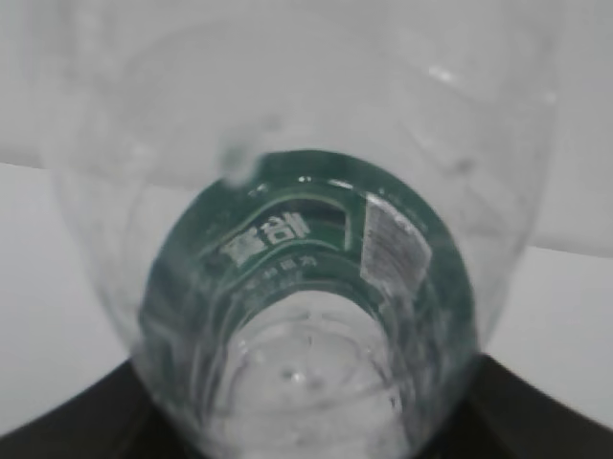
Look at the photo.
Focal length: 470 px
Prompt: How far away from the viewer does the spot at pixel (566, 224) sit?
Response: 414 mm.

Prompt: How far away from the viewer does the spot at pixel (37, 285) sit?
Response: 294 mm.

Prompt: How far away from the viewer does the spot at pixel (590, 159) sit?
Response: 384 mm.

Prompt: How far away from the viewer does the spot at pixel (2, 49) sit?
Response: 369 mm.

